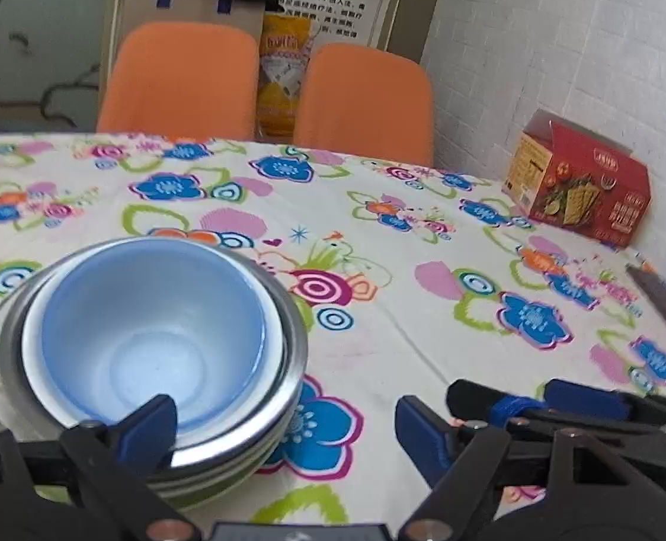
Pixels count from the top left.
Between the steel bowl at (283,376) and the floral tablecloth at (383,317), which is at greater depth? The floral tablecloth
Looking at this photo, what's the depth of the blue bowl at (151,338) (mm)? 207 mm
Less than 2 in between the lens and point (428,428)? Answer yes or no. No
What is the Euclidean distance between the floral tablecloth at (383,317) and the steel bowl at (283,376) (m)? 0.178 m
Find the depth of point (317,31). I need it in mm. 1357 mm
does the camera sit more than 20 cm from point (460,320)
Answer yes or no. Yes
